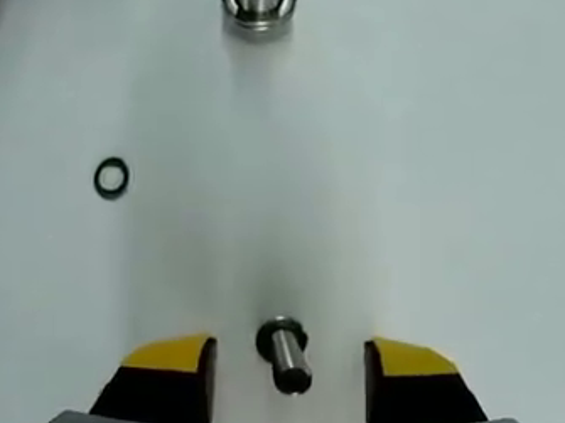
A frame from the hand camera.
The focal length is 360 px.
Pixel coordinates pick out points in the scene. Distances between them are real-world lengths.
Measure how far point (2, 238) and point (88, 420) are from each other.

Estimated: 0.126 m.

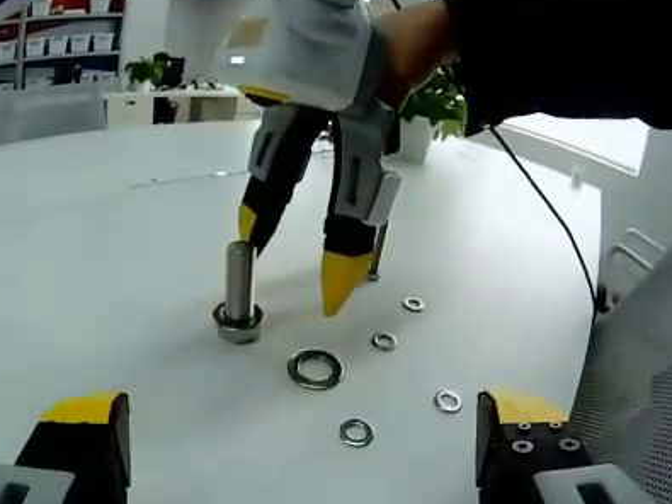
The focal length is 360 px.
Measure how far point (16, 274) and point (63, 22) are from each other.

Estimated: 5.778 m.

